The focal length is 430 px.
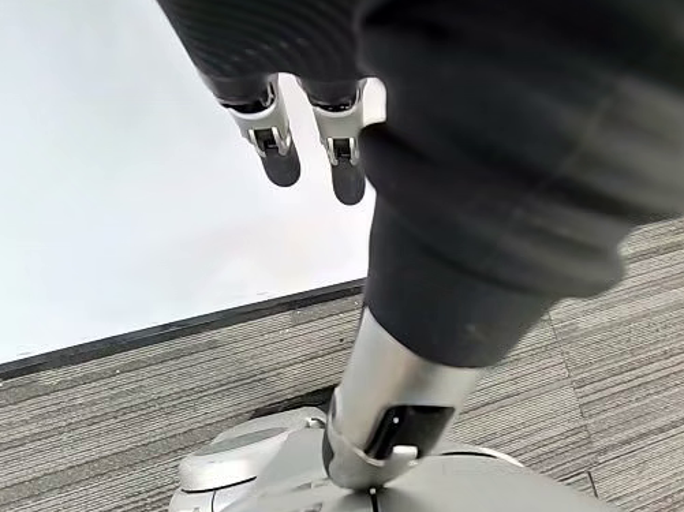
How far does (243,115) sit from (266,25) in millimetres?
60

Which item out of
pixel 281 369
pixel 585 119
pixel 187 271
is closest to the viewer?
pixel 585 119

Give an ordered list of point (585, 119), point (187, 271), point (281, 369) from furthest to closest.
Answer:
1. point (281, 369)
2. point (187, 271)
3. point (585, 119)

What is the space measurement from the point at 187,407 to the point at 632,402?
26.06 inches

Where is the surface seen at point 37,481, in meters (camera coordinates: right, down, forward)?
(-0.344, 0.256, 0.484)

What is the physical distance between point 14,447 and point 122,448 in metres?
0.11

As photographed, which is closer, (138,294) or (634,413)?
(138,294)

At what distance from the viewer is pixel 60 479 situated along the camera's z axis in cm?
48.7

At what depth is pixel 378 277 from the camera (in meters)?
0.07

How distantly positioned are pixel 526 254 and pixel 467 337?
0.67 inches

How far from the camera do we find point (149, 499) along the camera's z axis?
49.3cm

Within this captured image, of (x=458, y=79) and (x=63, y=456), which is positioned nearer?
(x=458, y=79)

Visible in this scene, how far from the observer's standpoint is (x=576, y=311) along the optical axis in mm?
654

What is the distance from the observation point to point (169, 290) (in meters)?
0.49

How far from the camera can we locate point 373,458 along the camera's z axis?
0.09m

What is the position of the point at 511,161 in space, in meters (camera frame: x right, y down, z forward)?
(0.022, -0.012, 0.055)

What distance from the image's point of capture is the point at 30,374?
0.51 metres

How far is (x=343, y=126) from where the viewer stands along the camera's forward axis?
16.7cm

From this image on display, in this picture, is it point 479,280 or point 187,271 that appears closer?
point 479,280

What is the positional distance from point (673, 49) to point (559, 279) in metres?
0.03

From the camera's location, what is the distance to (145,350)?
53.6 cm

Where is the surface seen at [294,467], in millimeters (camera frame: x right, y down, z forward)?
(-15, 66, 128)
